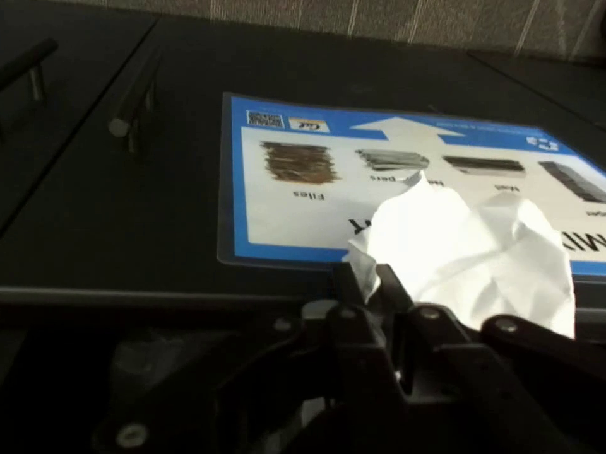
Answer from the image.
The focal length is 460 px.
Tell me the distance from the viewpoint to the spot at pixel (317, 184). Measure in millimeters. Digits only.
271

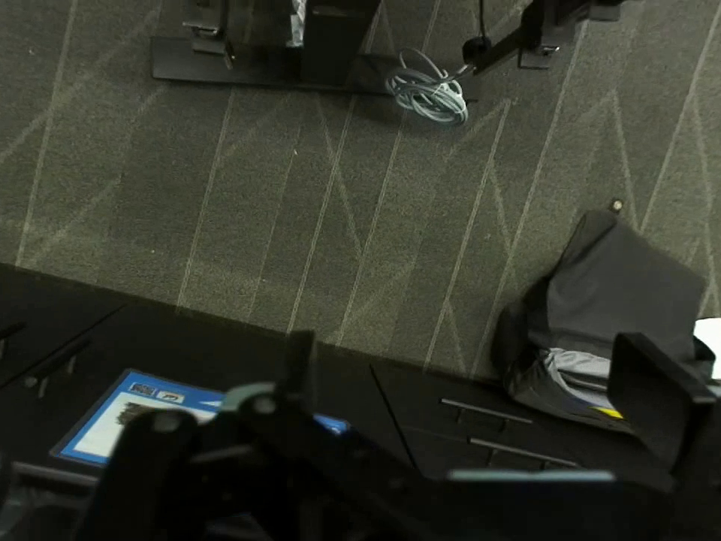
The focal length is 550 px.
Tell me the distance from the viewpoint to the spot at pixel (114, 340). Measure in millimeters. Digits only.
784

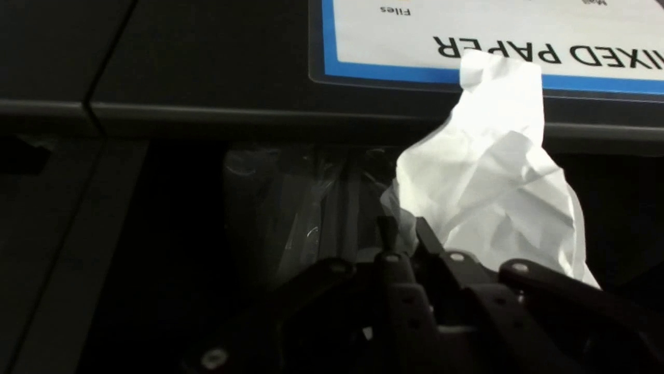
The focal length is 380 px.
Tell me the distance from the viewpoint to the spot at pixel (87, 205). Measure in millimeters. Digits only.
155

